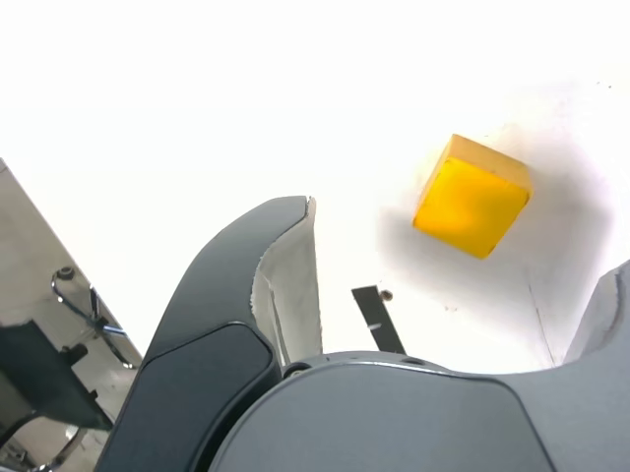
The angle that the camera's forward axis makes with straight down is 36°.
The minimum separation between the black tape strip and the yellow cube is 0.08 m.
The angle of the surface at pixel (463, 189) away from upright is 89°.
